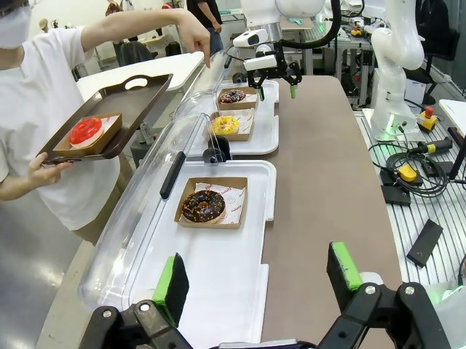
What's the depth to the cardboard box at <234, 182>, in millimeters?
The depth is 604 millimeters.
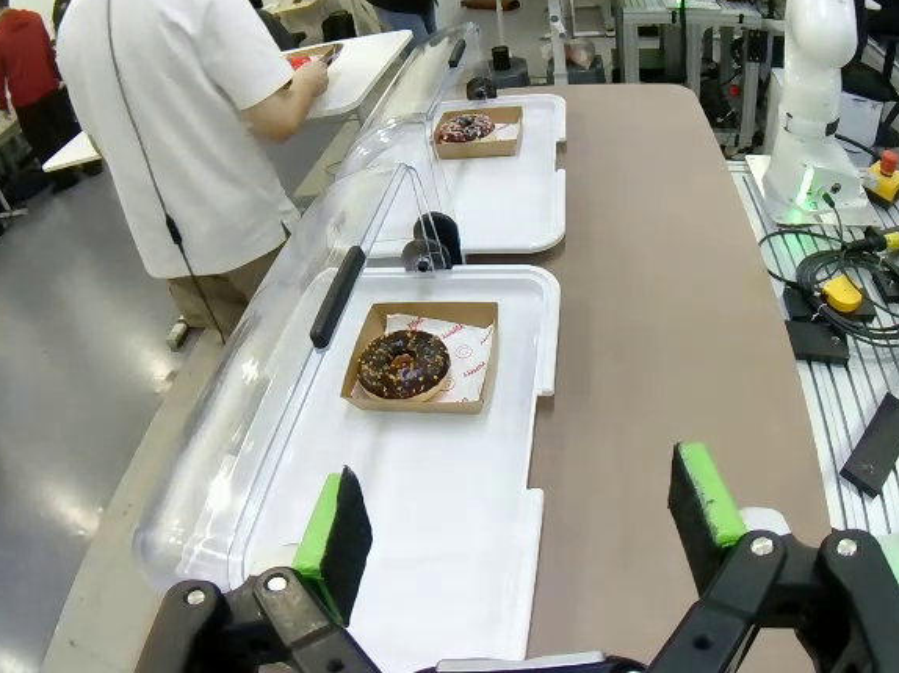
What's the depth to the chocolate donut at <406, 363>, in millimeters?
The depth is 554 millimeters.
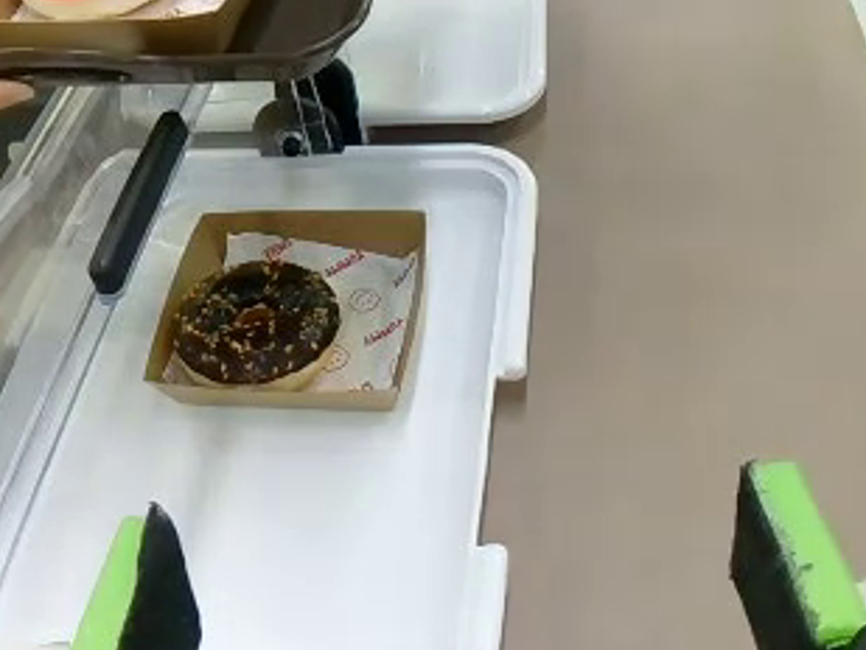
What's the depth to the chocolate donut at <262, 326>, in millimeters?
The depth is 553 millimeters.
